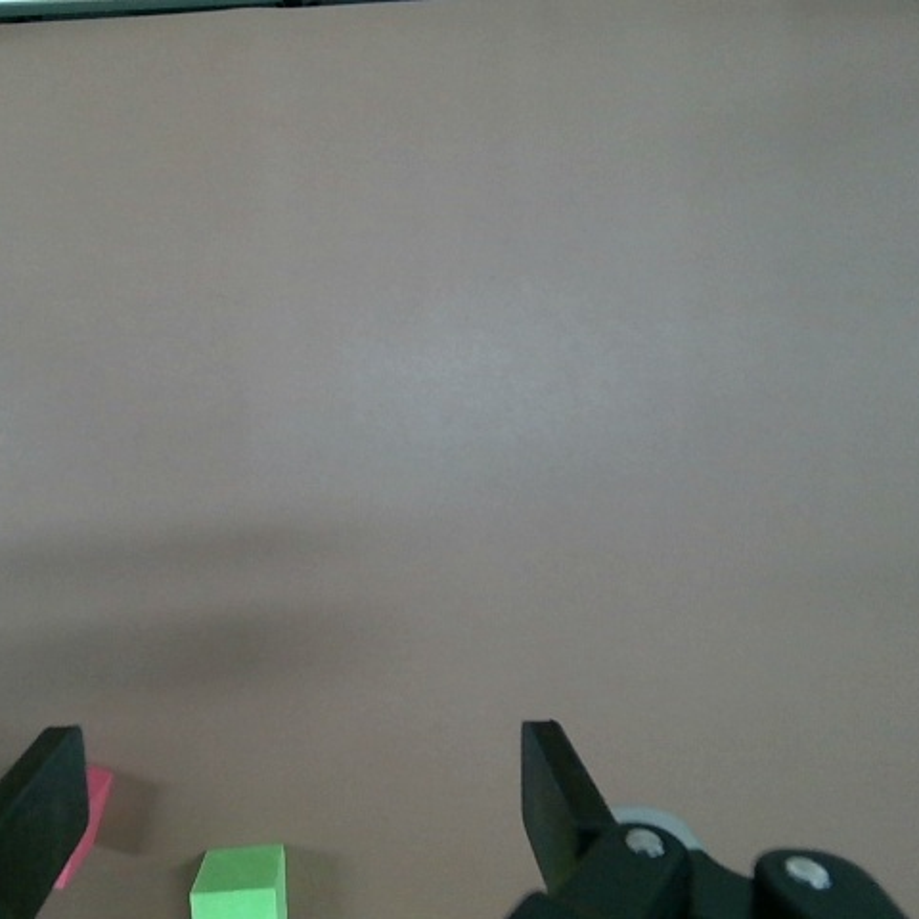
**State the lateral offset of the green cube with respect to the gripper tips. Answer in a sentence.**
The off-center distance of the green cube from the gripper centerline is 0.067m left.

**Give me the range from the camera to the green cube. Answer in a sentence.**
Looking through the camera, the green cube is about 0.527m away.

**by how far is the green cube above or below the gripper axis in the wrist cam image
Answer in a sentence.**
Aligning the fingers with the green cube, as seen in the wrist camera, takes a vertical move of 0.281m down.

